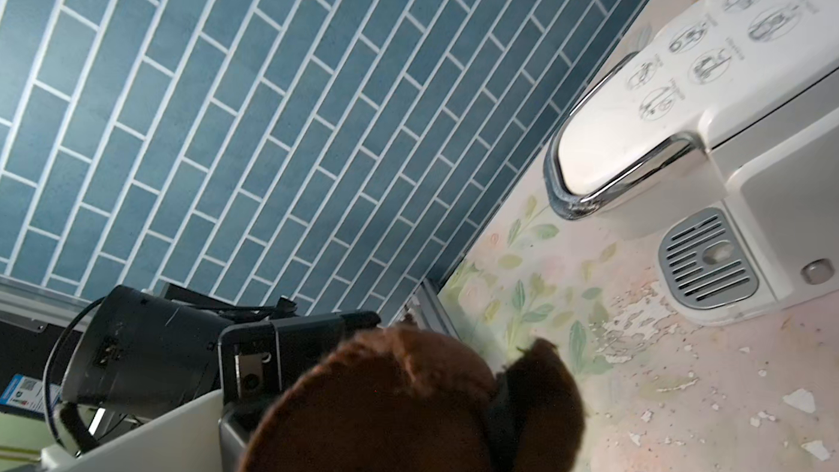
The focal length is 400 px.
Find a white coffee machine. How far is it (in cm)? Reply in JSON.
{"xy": [727, 78], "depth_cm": 22.8}
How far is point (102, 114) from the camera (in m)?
0.533
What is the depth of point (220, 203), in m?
0.632
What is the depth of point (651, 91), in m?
0.261
